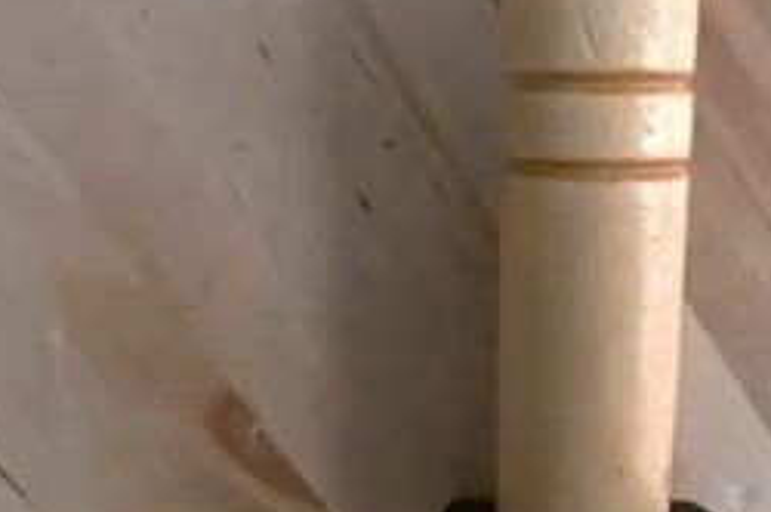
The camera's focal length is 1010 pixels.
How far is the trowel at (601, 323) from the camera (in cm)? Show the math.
Actual size ≈ 1.7 cm
Endpoints: (497, 322), (679, 324)
Size in pixels = √((679 − 497)² + (324 − 322)²) = 182 px
Distance from the camera = focal length × actual size ÷ size in pixels = 1010 × 1.7 ÷ 182 = 9.4 cm
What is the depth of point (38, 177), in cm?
9.9
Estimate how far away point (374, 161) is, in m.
0.100
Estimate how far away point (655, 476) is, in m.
0.097
